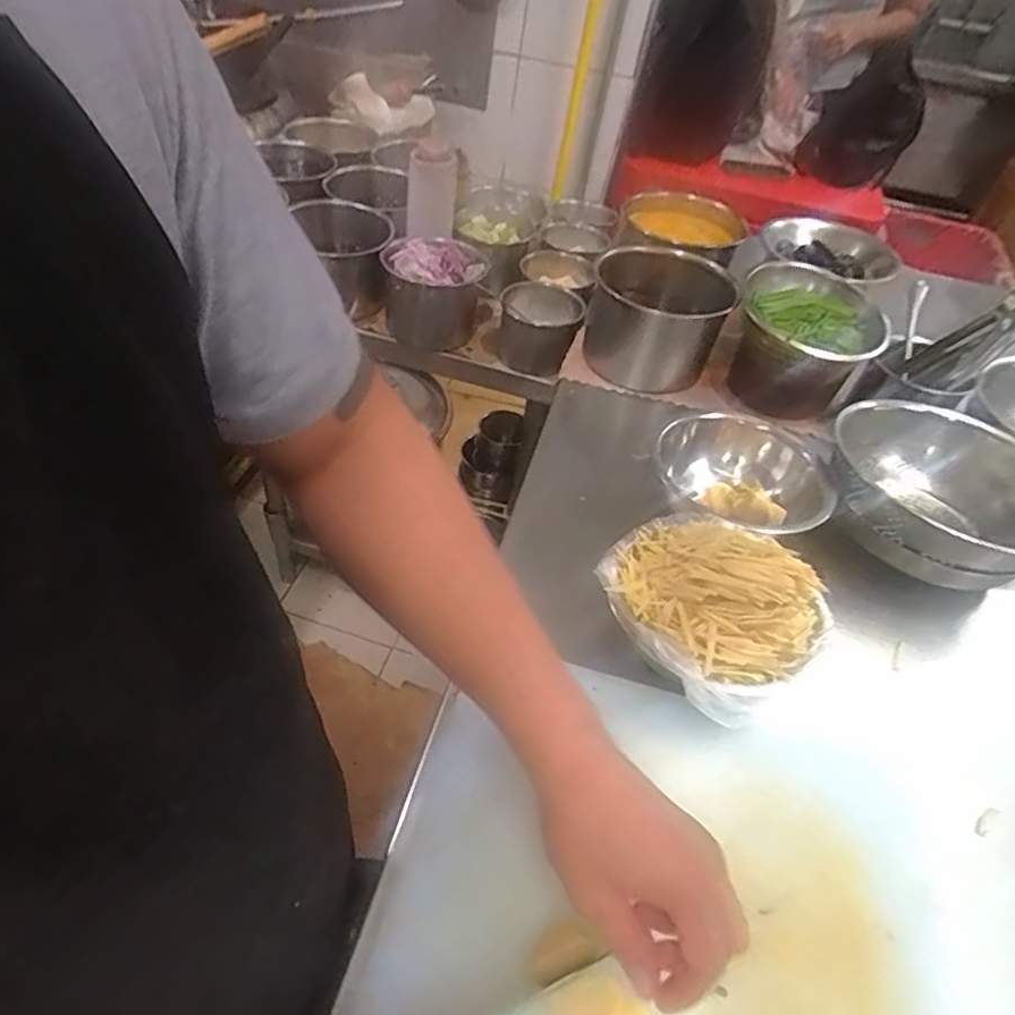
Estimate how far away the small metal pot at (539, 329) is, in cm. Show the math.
Edge pixels: (539, 281), (539, 378)
Actual span ~ 14.0 cm
Span in pixels = 378 - 281 = 97 px
Focal length ~ 660 px
Distance = focal length * actual span / span in pixels = 660 * 14.0 / 97 = 95.3 cm
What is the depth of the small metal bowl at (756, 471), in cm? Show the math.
Edge pixels: (654, 445), (836, 498)
Actual span ~ 18.7 cm
Span in pixels = sqrt((836 - 654)**2 + (498 - 445)**2) = 190 px
Distance = focal length * actual span / span in pixels = 660 * 18.7 / 190 = 65.0 cm
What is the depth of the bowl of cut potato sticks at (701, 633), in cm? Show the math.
Edge pixels: (638, 527), (792, 680)
Actual span ~ 17.0 cm
Span in pixels = sqrt((792 - 638)**2 + (680 - 527)**2) = 217 px
Distance = focal length * actual span / span in pixels = 660 * 17.0 / 217 = 51.7 cm
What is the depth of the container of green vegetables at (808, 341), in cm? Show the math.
Edge pixels: (738, 342), (889, 342)
Actual span ~ 18.2 cm
Span in pixels = 889 - 738 = 151 px
Distance = focal length * actual span / span in pixels = 660 * 18.2 / 151 = 79.5 cm
